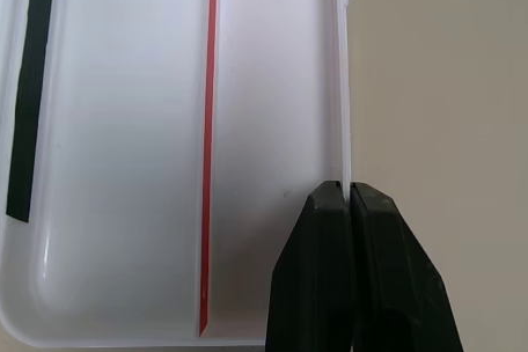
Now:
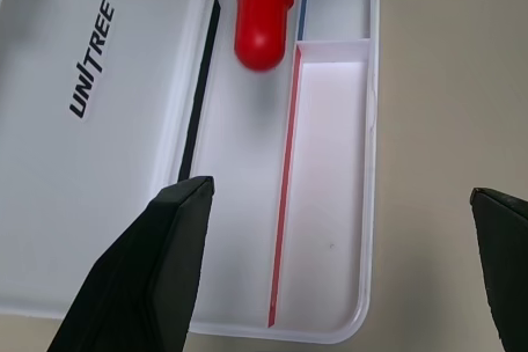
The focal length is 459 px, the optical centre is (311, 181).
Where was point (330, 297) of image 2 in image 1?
out of view
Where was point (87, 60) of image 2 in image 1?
out of view
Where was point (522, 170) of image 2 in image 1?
out of view
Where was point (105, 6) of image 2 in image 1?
out of view
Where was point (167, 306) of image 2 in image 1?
on the gripper
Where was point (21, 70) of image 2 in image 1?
out of view
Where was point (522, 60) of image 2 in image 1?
out of view
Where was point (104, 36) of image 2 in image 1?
out of view
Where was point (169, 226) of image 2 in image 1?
on the gripper
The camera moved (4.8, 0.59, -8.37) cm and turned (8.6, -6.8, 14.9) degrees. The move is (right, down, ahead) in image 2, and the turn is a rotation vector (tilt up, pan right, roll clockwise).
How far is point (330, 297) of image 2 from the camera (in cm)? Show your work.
In image 1: out of view, so can't triangulate
Estimated depth ≈ 18.5 cm
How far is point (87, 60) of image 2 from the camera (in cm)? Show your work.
In image 1: out of view, so can't triangulate
Estimated depth ≈ 18.1 cm
